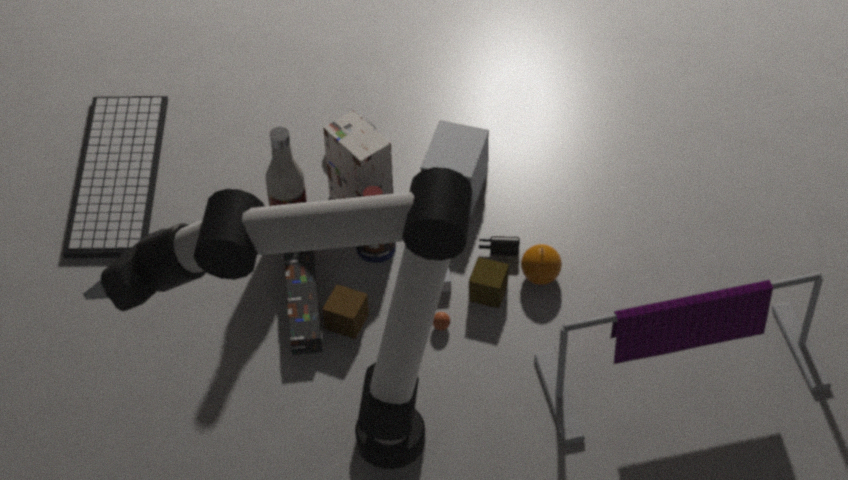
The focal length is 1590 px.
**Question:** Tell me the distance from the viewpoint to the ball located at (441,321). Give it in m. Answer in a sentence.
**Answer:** I'd estimate 2.41 m.

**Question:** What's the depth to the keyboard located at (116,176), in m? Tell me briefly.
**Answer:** 2.64 m, roughly.

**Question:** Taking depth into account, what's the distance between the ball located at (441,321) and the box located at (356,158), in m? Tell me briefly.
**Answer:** Around 0.28 m.

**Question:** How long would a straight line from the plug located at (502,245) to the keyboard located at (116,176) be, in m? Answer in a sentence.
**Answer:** It's about 0.66 m.

